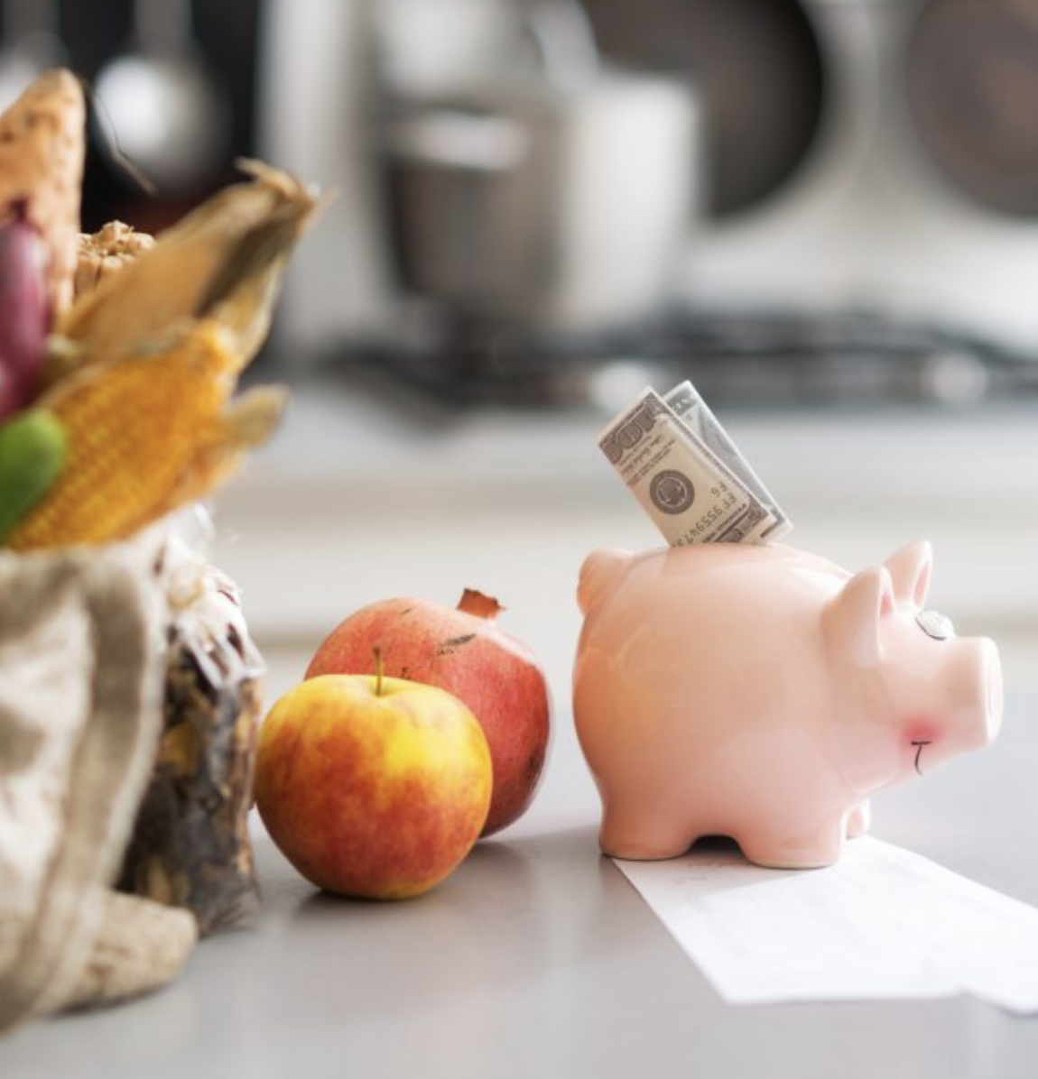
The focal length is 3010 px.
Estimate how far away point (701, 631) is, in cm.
97.2
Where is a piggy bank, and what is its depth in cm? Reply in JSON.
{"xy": [767, 695], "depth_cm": 96.4}
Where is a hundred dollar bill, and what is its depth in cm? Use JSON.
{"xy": [681, 477], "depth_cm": 99.2}
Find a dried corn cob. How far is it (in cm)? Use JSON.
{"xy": [199, 272], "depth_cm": 85.3}
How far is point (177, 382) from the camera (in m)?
0.829
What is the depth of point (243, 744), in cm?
89.8
